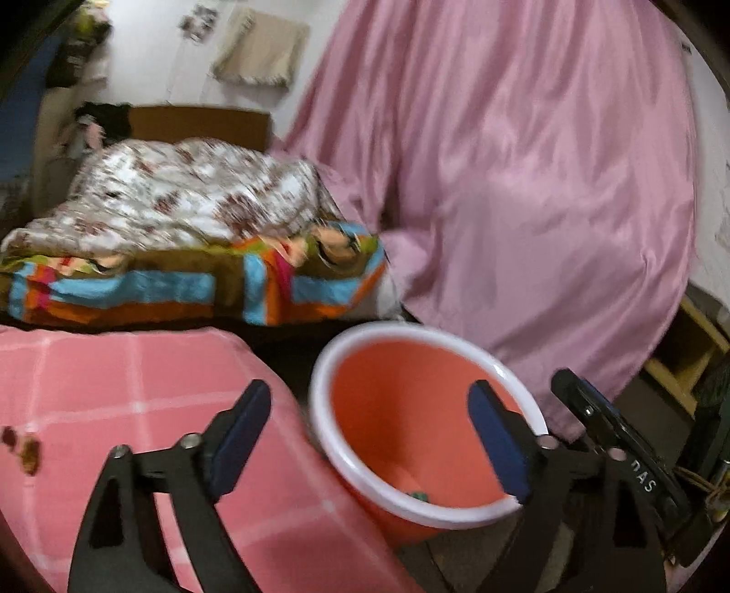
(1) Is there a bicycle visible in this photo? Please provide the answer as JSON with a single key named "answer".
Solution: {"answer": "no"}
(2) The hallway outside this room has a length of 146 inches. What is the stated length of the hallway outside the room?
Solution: 146 inches
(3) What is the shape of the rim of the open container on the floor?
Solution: Round
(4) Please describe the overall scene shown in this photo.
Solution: The photo shows an indoor room with a pink checked surface in the left foreground and an orange tub with a pale rim beside it. Behind them are bedding with floral and multicoloured patterns and a large pink curtain. Dark gripper parts are visible along the lower edge.
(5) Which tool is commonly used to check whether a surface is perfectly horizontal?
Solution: A spirit level
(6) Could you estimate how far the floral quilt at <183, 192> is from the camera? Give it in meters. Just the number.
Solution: 0.661
